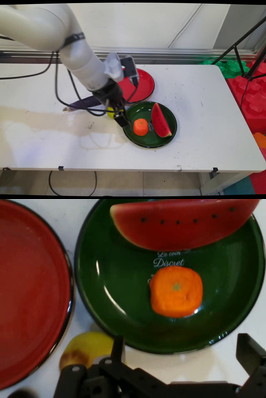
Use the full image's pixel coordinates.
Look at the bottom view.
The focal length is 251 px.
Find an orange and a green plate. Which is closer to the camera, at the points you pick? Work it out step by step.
Orange: pixel (176, 291), depth ≈ 27.5 cm
Green plate: pixel (108, 274), depth ≈ 33.2 cm
Compare the depths: 27.5 < 33.2
Answer: orange
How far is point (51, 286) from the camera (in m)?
0.338
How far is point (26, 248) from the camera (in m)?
0.346
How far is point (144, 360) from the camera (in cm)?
31.8
